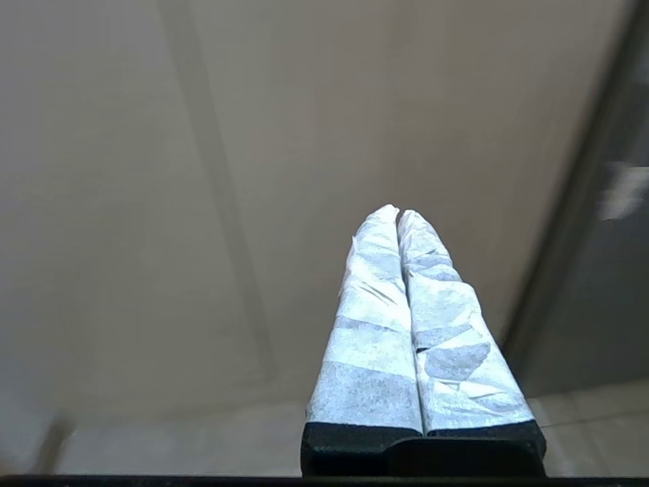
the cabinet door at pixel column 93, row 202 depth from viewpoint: 0.691 meters
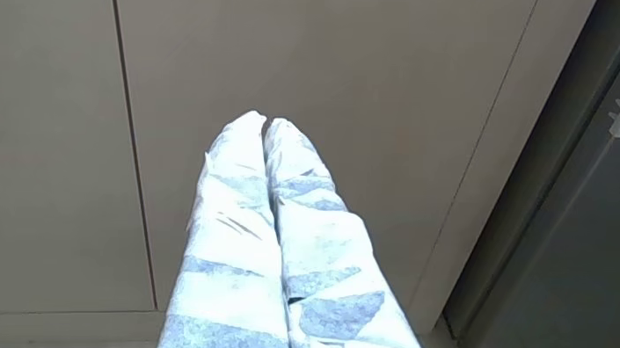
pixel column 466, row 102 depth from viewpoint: 0.850 meters
